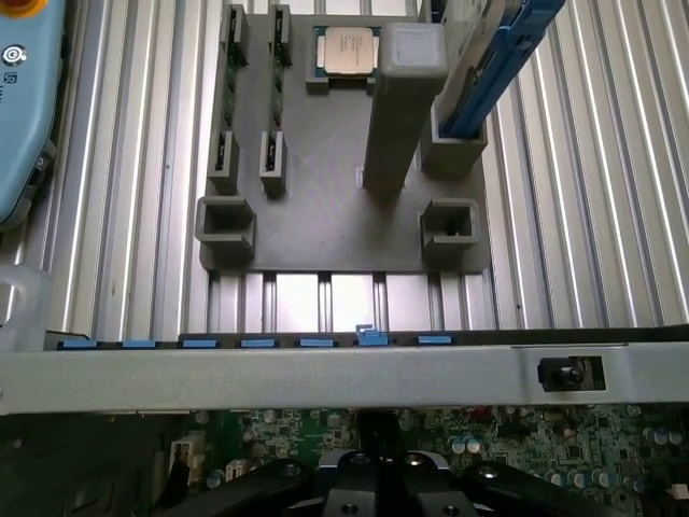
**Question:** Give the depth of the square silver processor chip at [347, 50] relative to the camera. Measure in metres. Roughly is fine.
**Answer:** 0.33 m.

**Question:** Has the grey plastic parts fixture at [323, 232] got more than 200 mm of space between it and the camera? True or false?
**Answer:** True.

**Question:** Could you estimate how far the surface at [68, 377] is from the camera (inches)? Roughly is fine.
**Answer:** 5 in.

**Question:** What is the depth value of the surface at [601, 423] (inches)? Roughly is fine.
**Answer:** 10 in.

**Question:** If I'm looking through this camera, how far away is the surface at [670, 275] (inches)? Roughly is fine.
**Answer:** 12 in.

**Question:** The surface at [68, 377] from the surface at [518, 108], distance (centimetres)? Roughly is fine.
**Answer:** 35 cm.

